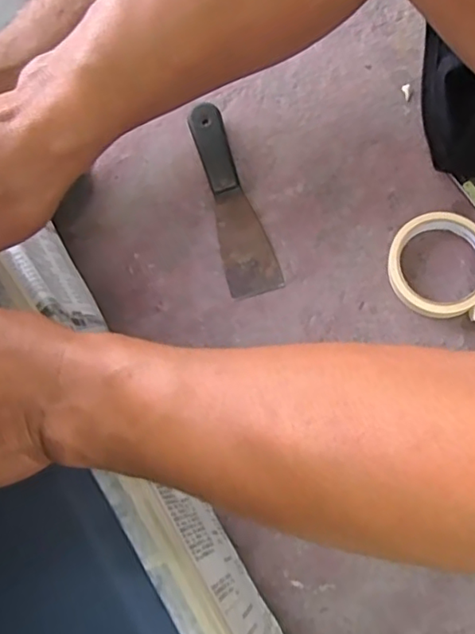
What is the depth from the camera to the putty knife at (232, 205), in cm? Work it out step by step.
Edge pixels: (197, 104), (260, 294)
True span parallel to the image plane ≈ 19.3 cm
Span in the image = √((260 - 197)² + (294 - 104)²) = 200 px
Focal length ≈ 580 px
Distance from the camera = focal length × true span / span in the image = 580 × 19.3 / 200 = 56.0 cm
